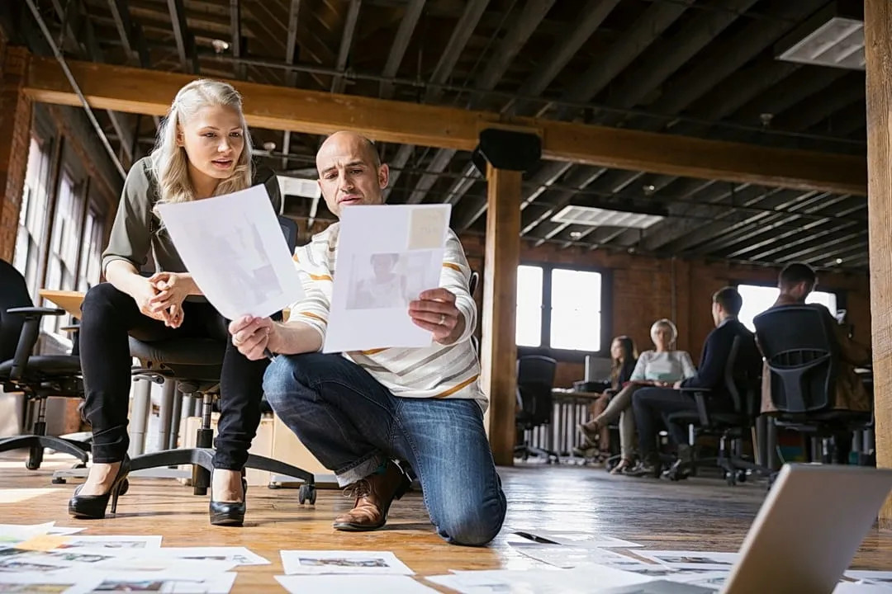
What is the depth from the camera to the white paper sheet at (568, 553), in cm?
155.7
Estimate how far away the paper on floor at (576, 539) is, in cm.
187.0
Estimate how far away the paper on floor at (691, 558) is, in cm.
154.9
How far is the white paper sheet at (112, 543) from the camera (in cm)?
143.5
